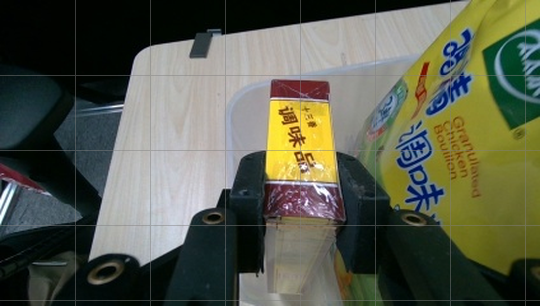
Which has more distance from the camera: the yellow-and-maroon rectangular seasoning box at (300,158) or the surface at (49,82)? The surface at (49,82)
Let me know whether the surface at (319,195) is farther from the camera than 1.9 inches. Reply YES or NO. YES
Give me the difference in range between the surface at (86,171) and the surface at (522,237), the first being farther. 38.0 inches
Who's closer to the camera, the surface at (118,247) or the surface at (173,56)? The surface at (118,247)
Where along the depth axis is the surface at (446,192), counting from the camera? 4.0 inches
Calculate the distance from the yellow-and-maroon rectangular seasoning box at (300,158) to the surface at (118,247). 8.3 inches
